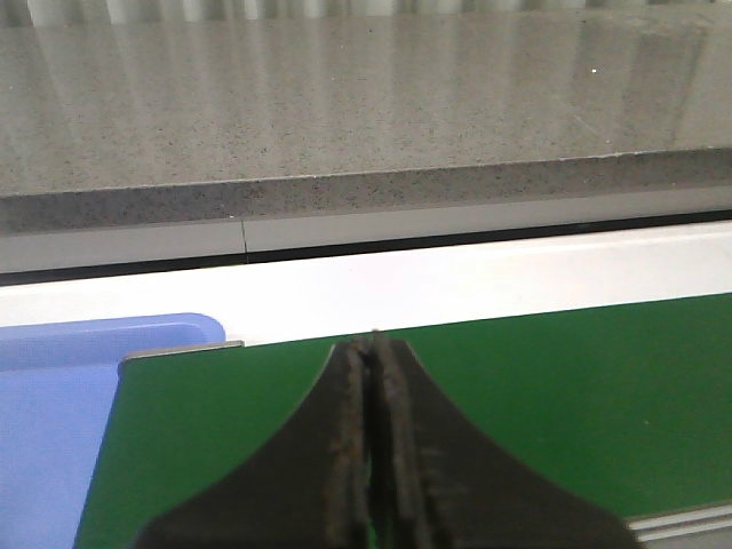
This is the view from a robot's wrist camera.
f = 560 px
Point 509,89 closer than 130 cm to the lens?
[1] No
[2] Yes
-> 2
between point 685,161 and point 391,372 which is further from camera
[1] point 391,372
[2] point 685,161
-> 2
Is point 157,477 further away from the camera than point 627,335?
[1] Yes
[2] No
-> 2
